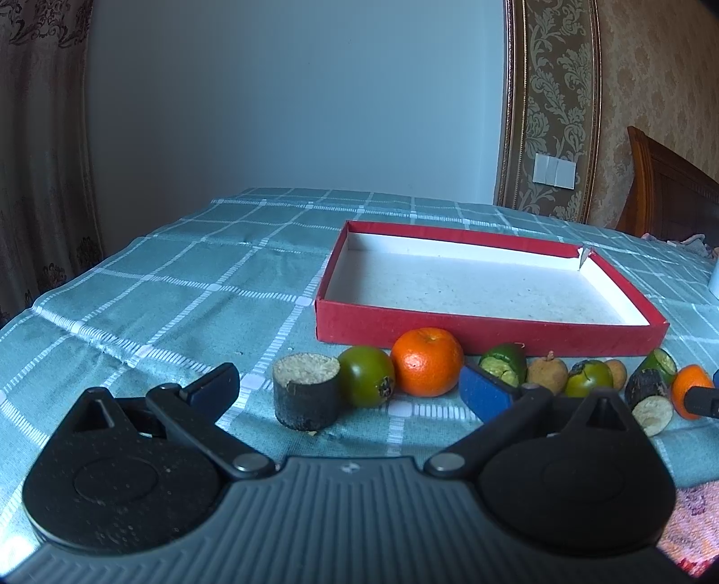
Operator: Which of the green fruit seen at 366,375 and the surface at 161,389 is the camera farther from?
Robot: green fruit seen at 366,375
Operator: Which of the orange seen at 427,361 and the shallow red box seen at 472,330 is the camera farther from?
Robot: shallow red box
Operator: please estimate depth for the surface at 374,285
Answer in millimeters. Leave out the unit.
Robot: 308
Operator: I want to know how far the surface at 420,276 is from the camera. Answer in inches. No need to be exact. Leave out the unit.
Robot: 13
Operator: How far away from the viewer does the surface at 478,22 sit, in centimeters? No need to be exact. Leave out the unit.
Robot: 68
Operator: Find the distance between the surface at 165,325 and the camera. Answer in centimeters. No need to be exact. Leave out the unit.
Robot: 24
